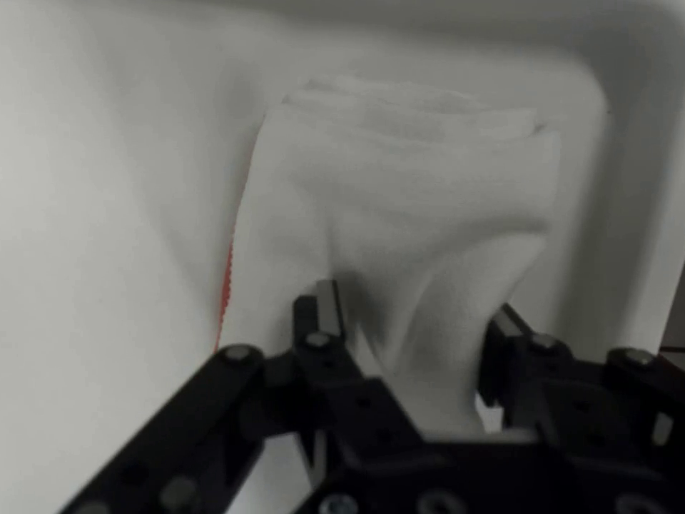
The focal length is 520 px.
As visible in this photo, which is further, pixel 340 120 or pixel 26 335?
pixel 26 335

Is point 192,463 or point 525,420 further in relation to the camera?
point 525,420

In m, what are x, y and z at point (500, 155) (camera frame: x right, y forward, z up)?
(0.044, 0.152, 0.029)

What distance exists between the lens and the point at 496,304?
0.471 ft

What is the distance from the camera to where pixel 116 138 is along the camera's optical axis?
199 millimetres

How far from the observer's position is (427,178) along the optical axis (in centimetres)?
15.1

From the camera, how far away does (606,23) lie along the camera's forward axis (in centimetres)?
19.8

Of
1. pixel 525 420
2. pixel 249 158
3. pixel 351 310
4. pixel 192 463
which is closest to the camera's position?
pixel 192 463

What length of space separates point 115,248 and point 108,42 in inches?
3.12

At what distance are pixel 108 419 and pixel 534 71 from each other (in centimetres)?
22.2

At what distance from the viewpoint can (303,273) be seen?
0.16 metres

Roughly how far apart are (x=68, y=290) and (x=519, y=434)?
0.591 ft

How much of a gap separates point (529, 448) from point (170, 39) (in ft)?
0.59

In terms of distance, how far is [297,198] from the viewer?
0.16m

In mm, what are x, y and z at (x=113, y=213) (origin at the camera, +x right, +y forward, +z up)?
(-92, 203, 17)

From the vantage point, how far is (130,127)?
198 millimetres

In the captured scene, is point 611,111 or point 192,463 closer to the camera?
point 192,463

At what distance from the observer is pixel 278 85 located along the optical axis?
19.9 centimetres

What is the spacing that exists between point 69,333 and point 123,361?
26 millimetres

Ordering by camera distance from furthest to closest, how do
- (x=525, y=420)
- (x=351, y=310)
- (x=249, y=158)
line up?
(x=249, y=158)
(x=351, y=310)
(x=525, y=420)

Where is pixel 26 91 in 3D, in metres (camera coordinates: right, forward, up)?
(-0.125, 0.198, 0.066)

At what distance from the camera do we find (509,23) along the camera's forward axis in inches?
8.02
